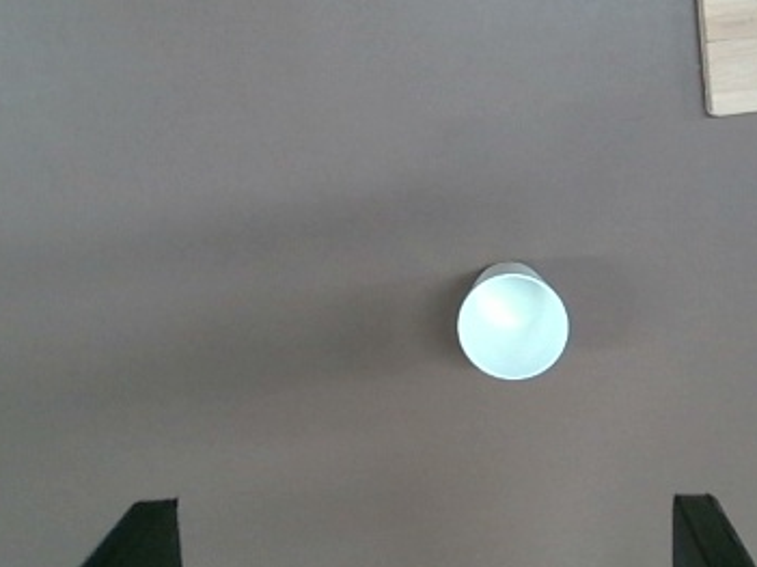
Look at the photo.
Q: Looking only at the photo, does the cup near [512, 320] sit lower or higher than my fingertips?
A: The cup near [512, 320] is higher in the photo.
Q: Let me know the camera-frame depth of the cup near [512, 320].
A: 57.5 centimetres, roughly.
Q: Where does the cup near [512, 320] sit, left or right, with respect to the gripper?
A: It's right for the cup near [512, 320].
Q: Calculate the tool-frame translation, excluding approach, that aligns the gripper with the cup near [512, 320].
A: Move the gripper 3.5 centimetres to the right and 6.6 centimetres down.
